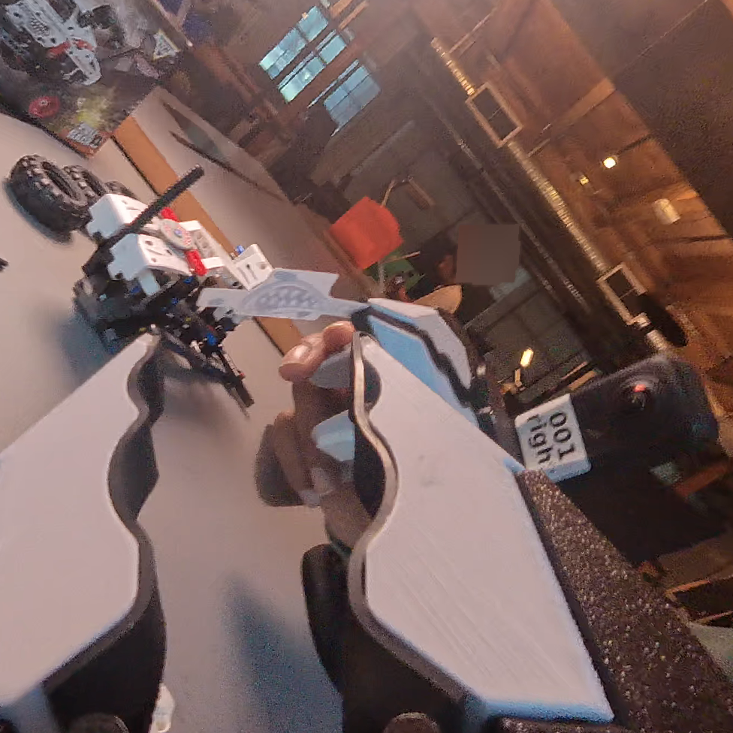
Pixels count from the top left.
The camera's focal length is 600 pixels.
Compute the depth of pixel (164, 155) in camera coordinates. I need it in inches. Approximately 27.6in.
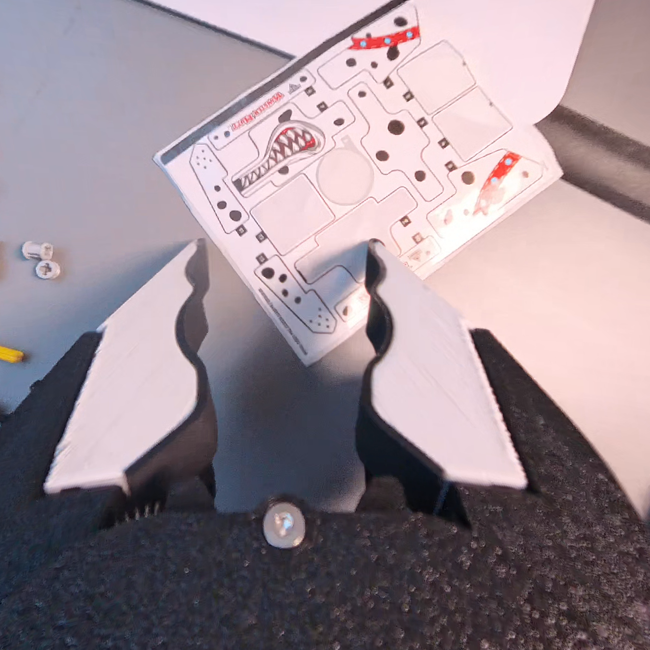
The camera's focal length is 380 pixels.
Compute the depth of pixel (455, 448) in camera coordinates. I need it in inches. Approximately 2.8in.
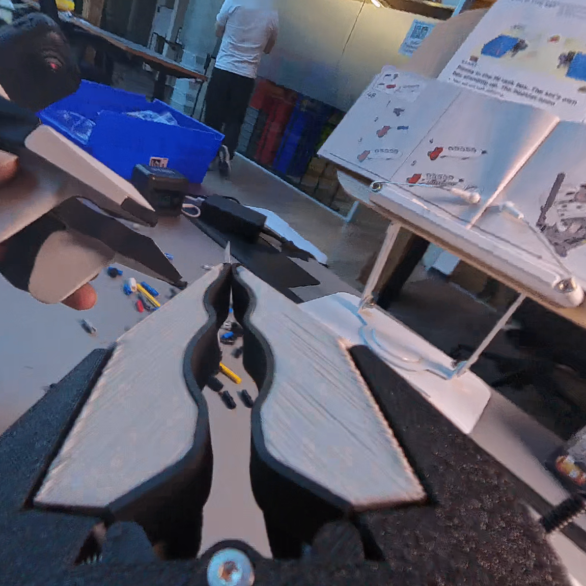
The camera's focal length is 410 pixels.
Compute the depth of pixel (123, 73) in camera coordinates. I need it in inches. Approximately 178.3in.
